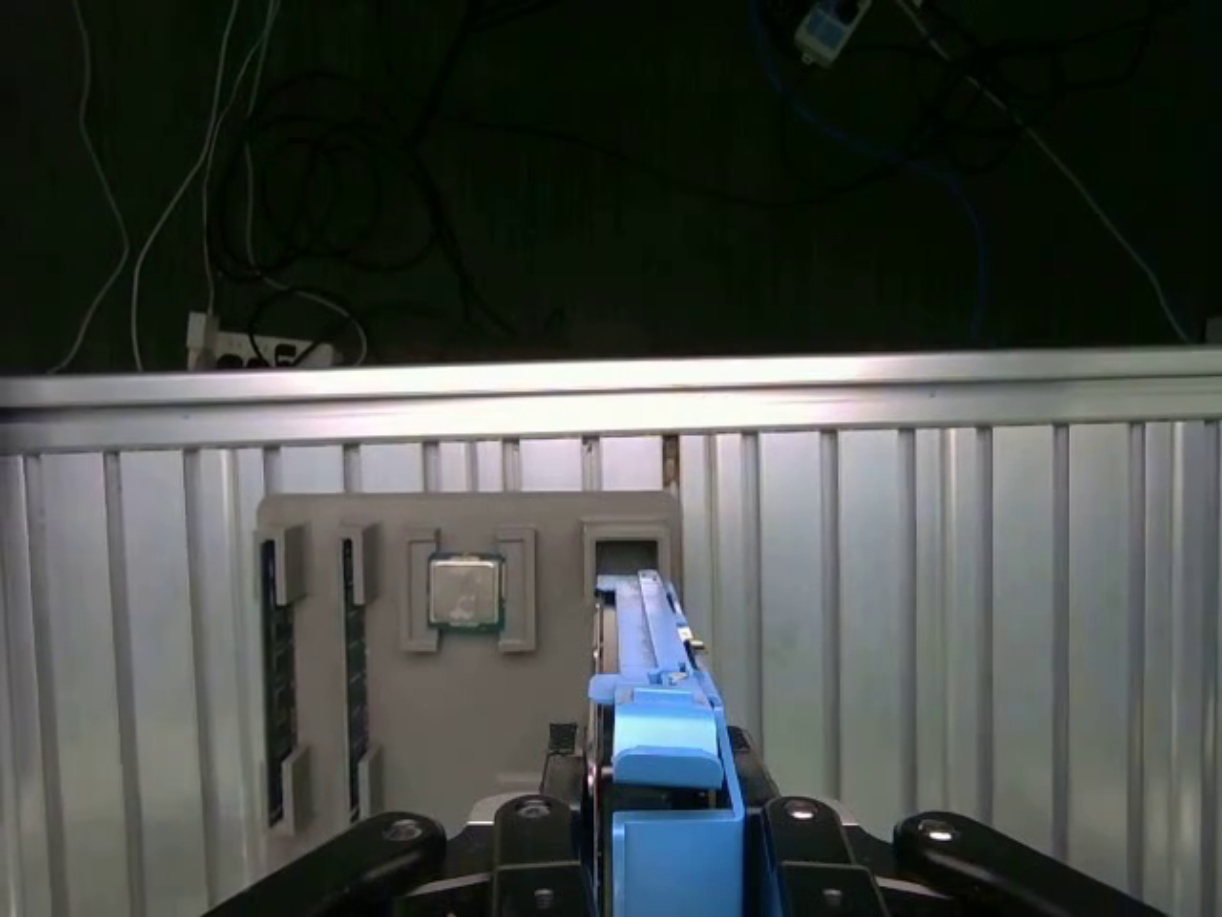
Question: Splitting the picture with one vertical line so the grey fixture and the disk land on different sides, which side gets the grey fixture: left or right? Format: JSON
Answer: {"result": "left"}

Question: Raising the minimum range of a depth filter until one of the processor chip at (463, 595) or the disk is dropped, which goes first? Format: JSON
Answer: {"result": "the disk"}

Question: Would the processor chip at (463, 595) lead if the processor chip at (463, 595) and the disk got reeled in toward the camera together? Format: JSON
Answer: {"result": "no"}

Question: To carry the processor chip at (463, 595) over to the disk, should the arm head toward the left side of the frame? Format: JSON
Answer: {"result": "no"}

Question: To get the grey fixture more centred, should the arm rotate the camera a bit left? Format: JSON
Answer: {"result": "yes"}

